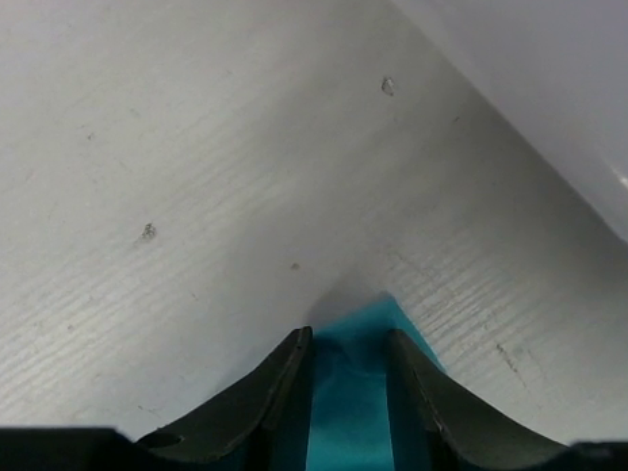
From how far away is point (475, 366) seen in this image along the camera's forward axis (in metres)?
0.15

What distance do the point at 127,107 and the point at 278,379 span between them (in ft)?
0.28

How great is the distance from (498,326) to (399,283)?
1.28 inches

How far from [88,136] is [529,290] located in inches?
5.09

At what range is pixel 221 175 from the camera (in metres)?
0.15

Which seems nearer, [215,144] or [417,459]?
[417,459]

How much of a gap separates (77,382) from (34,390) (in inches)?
0.50

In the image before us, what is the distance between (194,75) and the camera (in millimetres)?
145

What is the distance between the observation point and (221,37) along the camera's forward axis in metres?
0.14

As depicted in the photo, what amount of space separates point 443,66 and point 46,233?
0.382 ft

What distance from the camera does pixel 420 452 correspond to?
3.04 inches

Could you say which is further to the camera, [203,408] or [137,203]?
[137,203]

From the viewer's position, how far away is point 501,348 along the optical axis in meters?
0.15

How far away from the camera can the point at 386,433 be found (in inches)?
6.02

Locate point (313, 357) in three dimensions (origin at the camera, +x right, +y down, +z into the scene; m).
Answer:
(0.000, 0.033, 0.142)

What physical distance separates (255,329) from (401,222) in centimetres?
5.1

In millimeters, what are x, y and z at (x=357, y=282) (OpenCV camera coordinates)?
(13, 13, 151)

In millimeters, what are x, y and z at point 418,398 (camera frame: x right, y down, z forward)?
(19, 29, 92)

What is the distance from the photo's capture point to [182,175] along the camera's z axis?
14.8 cm

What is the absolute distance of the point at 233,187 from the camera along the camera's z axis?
14.8 centimetres
